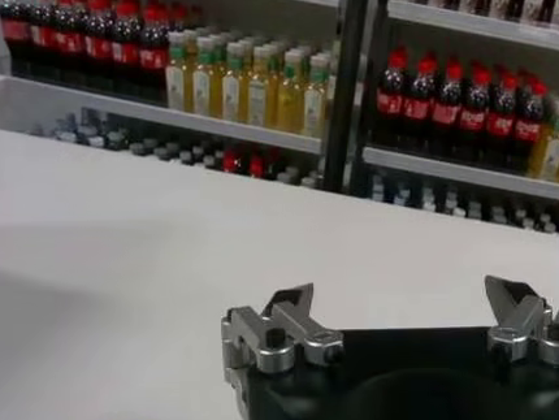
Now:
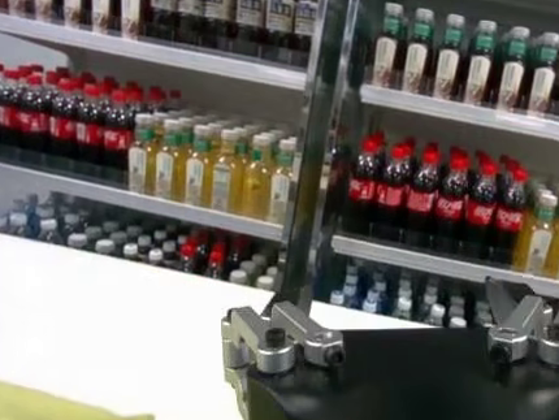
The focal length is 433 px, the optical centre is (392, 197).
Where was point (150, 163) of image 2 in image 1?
[187, 81]
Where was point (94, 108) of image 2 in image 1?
[126, 27]
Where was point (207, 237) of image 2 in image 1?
[243, 151]
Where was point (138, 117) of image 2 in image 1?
[170, 36]
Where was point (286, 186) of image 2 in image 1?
[319, 102]
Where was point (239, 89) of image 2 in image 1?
[260, 3]
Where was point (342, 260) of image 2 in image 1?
[370, 170]
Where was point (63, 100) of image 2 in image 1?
[95, 19]
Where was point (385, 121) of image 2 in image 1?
[404, 35]
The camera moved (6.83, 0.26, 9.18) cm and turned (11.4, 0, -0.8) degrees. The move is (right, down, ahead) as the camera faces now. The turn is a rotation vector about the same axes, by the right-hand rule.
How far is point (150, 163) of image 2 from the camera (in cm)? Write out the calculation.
In image 1: (187, 81)
Lens distortion: small
Without the rotation = (187, 81) rotated by (-11.4, 0, 0.8) degrees = (195, 167)
Disparity in x = 195 − 150 = 45 px
Pixels from centre = 195 − 392 = -197 px
Depth = (focal length × move right − pixels from centre × move ahead) / disparity = (433 × 6.83 − (-197) × 9.18) / 45 = (2957.39 − (-1808.46)) / 45 = 4765.85 / 45 = 105.9 cm
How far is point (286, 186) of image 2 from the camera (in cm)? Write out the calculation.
In image 1: (319, 102)
Lens distortion: small
Without the rotation = (319, 102) rotated by (-11.4, 0, 0.8) degrees = (321, 189)
Disparity in x = 321 − 286 = 35 px
Pixels from centre = 321 − 392 = -71 px
Depth = (focal length × move right − pixels from centre × move ahead) / disparity = (433 × 6.83 − (-71) × 9.18) / 35 = (2957.39 − (-651.78)) / 35 = 3609.17 / 35 = 103.1 cm
